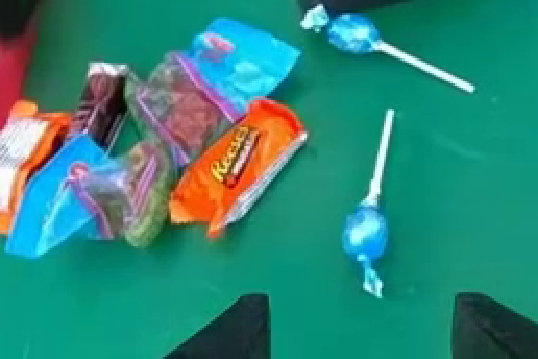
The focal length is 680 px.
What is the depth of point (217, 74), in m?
0.35
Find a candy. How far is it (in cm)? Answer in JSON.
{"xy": [232, 174], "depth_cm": 30.7}
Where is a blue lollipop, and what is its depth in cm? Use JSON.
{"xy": [365, 224], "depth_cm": 27.6}
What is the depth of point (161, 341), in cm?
29.2
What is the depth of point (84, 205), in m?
0.31
